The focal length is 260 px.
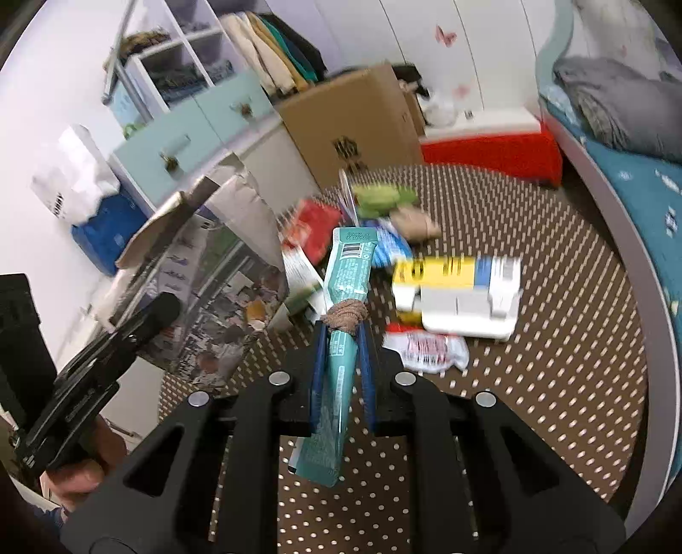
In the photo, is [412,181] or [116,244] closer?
[412,181]

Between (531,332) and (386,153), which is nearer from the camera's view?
(531,332)

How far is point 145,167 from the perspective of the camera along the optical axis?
60.2cm

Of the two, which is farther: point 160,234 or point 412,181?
point 412,181

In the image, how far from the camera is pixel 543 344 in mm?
150

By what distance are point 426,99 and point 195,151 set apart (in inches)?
45.02

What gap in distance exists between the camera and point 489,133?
3.445 ft

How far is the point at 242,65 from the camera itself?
89.3cm

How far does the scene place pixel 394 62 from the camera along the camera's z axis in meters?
1.17

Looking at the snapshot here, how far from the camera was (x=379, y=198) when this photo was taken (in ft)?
0.94

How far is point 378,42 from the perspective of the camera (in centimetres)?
109.0

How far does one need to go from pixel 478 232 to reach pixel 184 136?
914mm

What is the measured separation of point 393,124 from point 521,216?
0.78m

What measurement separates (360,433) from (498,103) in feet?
5.56

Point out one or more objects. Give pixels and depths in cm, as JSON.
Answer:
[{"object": "bench", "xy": [533, 384], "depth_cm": 13.5}, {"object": "teal wrapper", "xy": [347, 273], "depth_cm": 14.9}]

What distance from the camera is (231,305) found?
164 mm

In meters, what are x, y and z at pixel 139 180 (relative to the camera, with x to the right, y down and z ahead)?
(-0.608, -0.248, 0.588)

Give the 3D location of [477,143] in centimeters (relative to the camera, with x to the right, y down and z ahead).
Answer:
(66.5, -58.8, 107.6)
